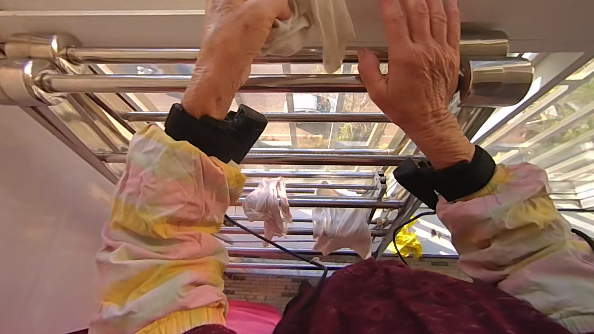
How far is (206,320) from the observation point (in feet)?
0.672

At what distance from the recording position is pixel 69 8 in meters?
0.419

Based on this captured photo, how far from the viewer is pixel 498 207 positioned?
0.792 feet

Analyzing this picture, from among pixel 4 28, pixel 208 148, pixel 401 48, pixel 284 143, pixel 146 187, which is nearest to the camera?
pixel 146 187

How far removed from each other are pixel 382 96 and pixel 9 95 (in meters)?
0.424

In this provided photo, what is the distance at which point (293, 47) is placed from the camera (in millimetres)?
258

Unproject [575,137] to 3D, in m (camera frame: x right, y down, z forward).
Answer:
(1.097, -0.116, 1.018)

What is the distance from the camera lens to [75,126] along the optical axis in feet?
1.183

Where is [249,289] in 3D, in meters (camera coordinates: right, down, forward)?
(-0.224, 0.574, 1.210)

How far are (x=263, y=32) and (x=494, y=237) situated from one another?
298 mm

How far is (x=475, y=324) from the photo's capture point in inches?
8.03

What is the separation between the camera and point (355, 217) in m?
0.609

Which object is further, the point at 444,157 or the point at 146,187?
the point at 444,157

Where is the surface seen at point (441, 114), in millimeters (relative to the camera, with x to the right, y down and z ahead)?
(152, -55, 270)

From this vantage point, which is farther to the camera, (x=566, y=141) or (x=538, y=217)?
(x=566, y=141)

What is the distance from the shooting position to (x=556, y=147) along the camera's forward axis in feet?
3.606

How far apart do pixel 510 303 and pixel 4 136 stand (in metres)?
0.674

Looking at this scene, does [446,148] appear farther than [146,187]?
Yes

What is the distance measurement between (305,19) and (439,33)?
5.32 inches

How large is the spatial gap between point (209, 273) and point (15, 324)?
1.393ft

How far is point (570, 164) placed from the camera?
1.278 meters

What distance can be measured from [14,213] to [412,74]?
0.612 metres

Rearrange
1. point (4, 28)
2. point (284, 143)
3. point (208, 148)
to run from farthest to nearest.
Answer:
point (284, 143)
point (4, 28)
point (208, 148)
